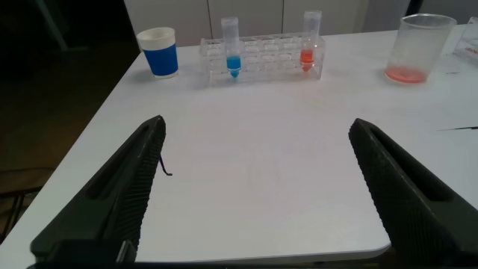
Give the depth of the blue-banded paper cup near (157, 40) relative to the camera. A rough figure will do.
Around 0.47 m.
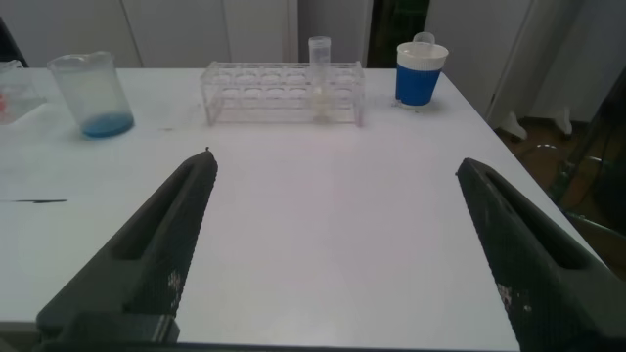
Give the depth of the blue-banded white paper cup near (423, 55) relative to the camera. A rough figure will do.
Around 0.49 m.
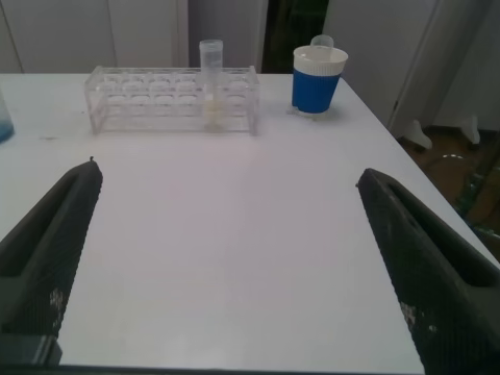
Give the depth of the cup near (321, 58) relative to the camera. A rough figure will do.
Around 0.48 m.
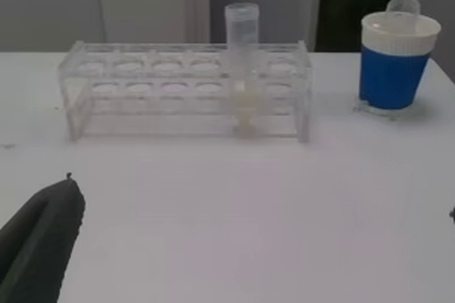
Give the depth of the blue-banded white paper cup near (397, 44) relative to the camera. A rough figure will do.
Around 0.48 m.
